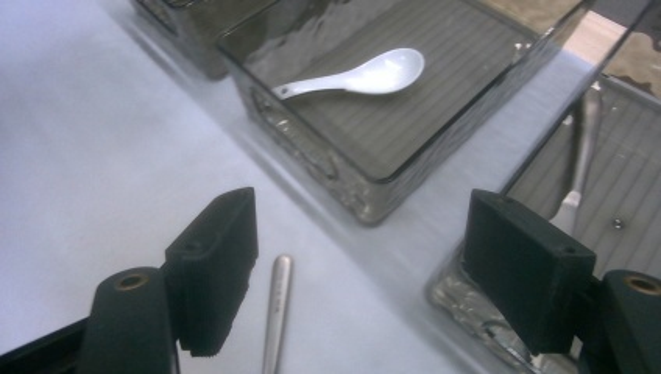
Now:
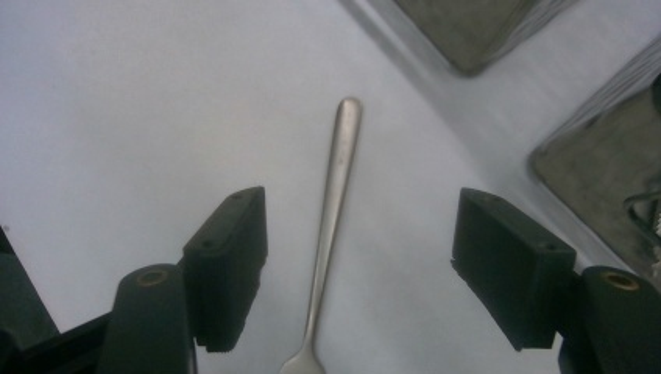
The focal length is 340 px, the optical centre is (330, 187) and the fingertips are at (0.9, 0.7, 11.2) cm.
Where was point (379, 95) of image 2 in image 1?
[306, 249]
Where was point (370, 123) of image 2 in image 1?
[300, 274]
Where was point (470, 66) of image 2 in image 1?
[372, 220]
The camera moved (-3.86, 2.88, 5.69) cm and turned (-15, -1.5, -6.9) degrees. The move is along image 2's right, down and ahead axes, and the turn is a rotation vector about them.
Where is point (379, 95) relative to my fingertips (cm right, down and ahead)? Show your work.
Same point in image 1: (306, 249)
Lens distortion: small
With the camera's turn undone = (306, 249) rotated by (15, 1.5, 6.9) degrees = (313, 157)
Parallax in x = 313 - 379 = -66 px
Pixels from centre = 313 - 330 = -17 px
Depth = (focal length * move right - pixels from centre * move ahead) / parallax = (340 * (-3.86) - (-17) * 5.69) / (-66) = (-1312.4 - (-96.73)) / (-66) = -1215.67 / (-66) = 18.4 cm
Right of the camera = (x - centre x) * depth / focal length = (379 - 330) * 18.4 / 340 = 2.7 cm
Down from the camera = (y - centre y) * depth / focal length = (95 - 187) * 18.4 / 340 = -5.0 cm
From the fingertips = (right, down, depth) - fingertips = (2.7, -5.0, 18.4) - (0.9, 0.7, 11.2) = (1.8, -5.7, 7.2) cm
Would the fingertips close on that exact spot? no
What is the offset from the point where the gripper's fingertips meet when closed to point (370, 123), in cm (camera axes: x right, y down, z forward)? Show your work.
Same point in image 1: (300, 274)
Lens distortion: small
With the camera's turn undone = (300, 274) rotated by (15, 1.5, 6.9) degrees = (305, 180)
Parallax in x = 305 - 370 = -65 px
Pixels from centre = 305 - 330 = -25 px
Depth = (focal length * move right - pixels from centre * move ahead) / parallax = (340 * (-3.86) - (-25) * 5.69) / (-65) = (-1312.4 - (-142.25)) / (-65) = -1170.15 / (-65) = 18.0 cm
Right of the camera = (x - centre x) * depth / focal length = (370 - 330) * 18.0 / 340 = 2.1 cm
Down from the camera = (y - centre y) * depth / focal length = (123 - 187) * 18.0 / 340 = -3.4 cm
From the fingertips = (right, down, depth) - fingertips = (2.1, -3.4, 18.0) - (0.9, 0.7, 11.2) = (1.2, -4.1, 6.8) cm
Would the fingertips close on that exact spot? no
